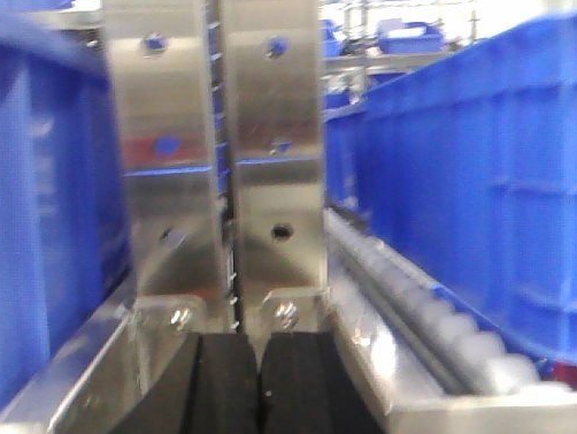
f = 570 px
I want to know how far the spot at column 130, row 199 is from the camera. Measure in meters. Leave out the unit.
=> 0.293
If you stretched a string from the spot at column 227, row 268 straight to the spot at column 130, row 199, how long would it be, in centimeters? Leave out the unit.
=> 6.4
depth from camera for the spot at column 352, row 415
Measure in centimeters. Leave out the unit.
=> 8.4
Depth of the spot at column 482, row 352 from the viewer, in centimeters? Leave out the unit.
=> 31.1
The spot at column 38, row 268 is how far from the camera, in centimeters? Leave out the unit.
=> 25.2
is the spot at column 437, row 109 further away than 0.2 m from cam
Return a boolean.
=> true
